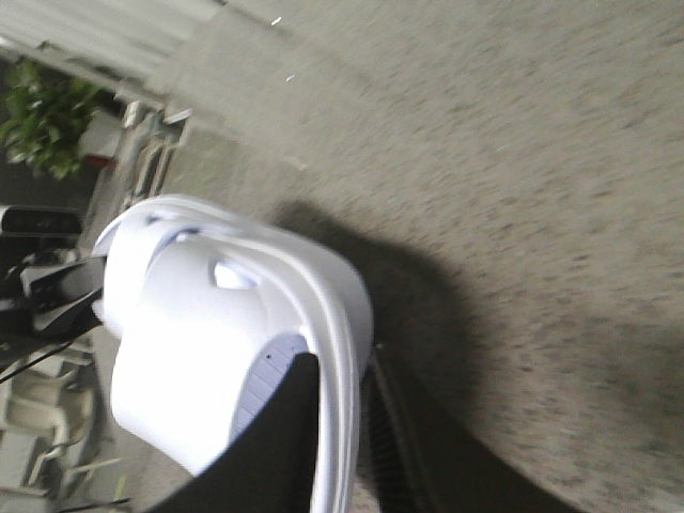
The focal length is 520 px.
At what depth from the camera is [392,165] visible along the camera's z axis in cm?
30.3

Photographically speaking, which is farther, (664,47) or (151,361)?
(151,361)

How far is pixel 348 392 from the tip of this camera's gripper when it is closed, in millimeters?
54

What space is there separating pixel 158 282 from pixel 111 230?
131 millimetres

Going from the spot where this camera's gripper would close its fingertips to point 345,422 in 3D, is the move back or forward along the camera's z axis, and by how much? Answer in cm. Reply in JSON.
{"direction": "forward", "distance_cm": 4.6}

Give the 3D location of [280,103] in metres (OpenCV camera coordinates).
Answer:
(-0.062, -0.135, 0.498)

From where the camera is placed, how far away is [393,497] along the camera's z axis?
3.37 inches

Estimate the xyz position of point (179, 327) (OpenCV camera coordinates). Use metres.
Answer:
(-0.074, 0.036, 0.233)

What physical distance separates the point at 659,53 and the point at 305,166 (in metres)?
0.265

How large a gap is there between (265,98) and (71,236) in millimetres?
241

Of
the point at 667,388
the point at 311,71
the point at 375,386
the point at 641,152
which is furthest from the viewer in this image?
the point at 311,71

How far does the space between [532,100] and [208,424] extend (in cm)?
19.2

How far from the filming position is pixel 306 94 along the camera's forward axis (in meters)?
0.449

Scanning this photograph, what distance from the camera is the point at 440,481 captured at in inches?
2.60

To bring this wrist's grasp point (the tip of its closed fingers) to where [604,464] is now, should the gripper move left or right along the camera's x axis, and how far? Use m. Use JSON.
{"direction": "right", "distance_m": 0.077}

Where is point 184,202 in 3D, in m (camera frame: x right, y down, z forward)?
(-0.094, -0.025, 0.305)

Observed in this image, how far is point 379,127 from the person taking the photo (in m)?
0.328

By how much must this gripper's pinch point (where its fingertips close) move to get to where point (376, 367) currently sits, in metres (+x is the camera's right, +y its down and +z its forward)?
(0.005, -0.008, -0.015)

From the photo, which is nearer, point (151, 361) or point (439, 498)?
point (439, 498)

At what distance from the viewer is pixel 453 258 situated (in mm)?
239

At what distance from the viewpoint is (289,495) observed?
6.5cm

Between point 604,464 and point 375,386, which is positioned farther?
point 604,464

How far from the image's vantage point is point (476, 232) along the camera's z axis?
232 mm

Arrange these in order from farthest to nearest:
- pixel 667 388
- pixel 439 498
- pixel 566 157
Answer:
pixel 566 157 > pixel 667 388 > pixel 439 498

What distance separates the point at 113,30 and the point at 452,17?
3.625ft

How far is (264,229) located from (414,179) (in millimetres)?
85

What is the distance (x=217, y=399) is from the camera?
0.695ft
